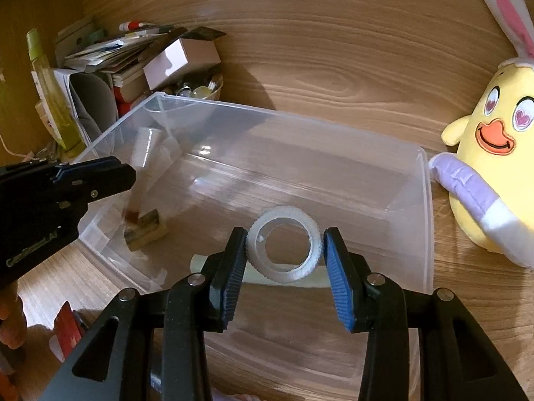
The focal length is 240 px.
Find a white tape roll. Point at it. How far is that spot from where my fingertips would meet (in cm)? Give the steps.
Where the fingertips would meet: at (285, 241), depth ~ 12.9 cm
White tape roll: at (282, 215), depth ~ 11.4 cm
Ahead = object depth - fingertip depth = 11.4 - 12.9 = -1.5 cm
Right of the fingertips ~ -0.2 cm
Down from the fingertips ~ -1.7 cm
Total distance = sqrt(ahead**2 + right**2 + down**2) = sqrt((-1.5)**2 + (-0.2)**2 + (-1.7)**2) = 2.3 cm
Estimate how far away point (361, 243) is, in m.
0.186
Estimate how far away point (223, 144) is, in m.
0.226
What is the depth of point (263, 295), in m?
0.156
